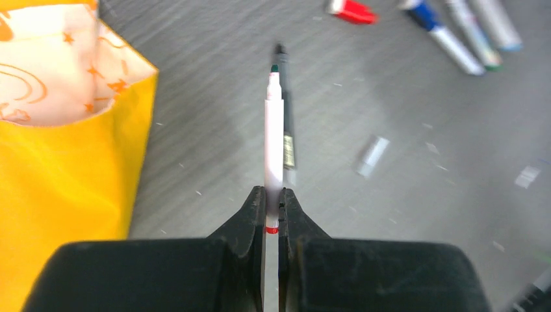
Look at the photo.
whats closer to the camera pixel column 160, row 123 or pixel column 448, row 238
A. pixel column 448, row 238 B. pixel column 160, row 123
B.

Which object, pixel column 435, row 185 or pixel column 76, row 134, has more distance to the camera?
A. pixel column 435, row 185 B. pixel column 76, row 134
A.

Need depth of pixel column 462, row 120 from the camera.
A. 14.8 centimetres B. 27.6 centimetres
B.

Let me check the distance from pixel column 76, row 134 to pixel column 448, row 238.
A. 48.7 centimetres B. 24.6 centimetres C. 68.5 centimetres D. 34.6 centimetres
D.

Depth estimate for pixel column 383, row 215, please.
A. 27.5 centimetres B. 44.0 centimetres
A.

For this image, determine the depth of pixel column 73, row 106.
A. 18.0 centimetres B. 52.9 centimetres C. 30.8 centimetres
A.

